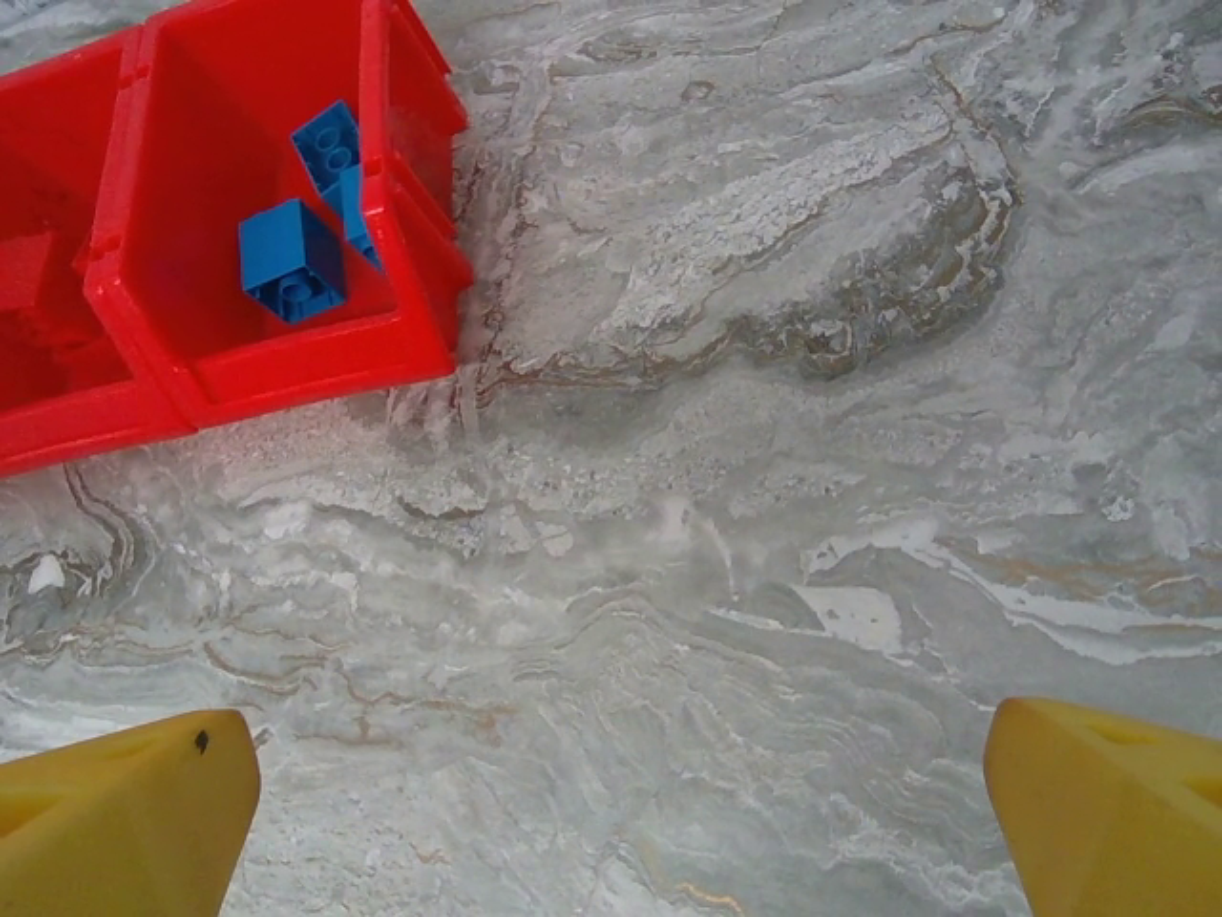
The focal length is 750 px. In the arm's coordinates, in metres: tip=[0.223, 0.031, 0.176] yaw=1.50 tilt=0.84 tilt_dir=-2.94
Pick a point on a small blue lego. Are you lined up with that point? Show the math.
Small blue lego: at (291, 249)
Going straight down, the gripper lands at: (764, 736)
Error right in the image ≈ -0.180 m
Error up in the image ≈ 0.199 m
Image right, in the arm's axes = (cos(yaw), sin(yaw)) = (cos(1.50), sin(1.50)) = (0.071, 0.997)
Image up, in the arm's axes = (-sin(yaw), cos(yaw)) = (-0.997, 0.071)
Move = error right × image right + error up × image up = -0.180 × (0.071, 0.997) + 0.199 × (-0.997, 0.071) = (-0.211, -0.165) m
New position = tip + move = (0.223, 0.031) + (-0.211, -0.165) = (0.012, -0.134) m
Length of the move = √((-0.211)² + (-0.165)²) = 0.268 m
Lined up (within 0.02 m)? 0.268 ≥ 0.02, so no
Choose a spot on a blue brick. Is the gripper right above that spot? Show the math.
Blue brick: at (329, 142)
Going straight down, the gripper lands at: (764, 736)
Error right in the image ≈ -0.175 m
Error up in the image ≈ 0.263 m
Image right, in the arm's axes = (cos(yaw), sin(yaw)) = (cos(1.50), sin(1.50)) = (0.071, 0.997)
Image up, in the arm's axes = (-sin(yaw), cos(yaw)) = (-0.997, 0.071)
Move = error right × image right + error up × image up = -0.175 × (0.071, 0.997) + 0.263 × (-0.997, 0.071) = (-0.275, -0.156) m
New position = tip + move = (0.223, 0.031) + (-0.275, -0.156) = (-0.052, -0.125) m
Length of the move = √((-0.275)² + (-0.156)²) = 0.316 m
Lined up (within 0.02 m)? 0.316 ≥ 0.02, so no
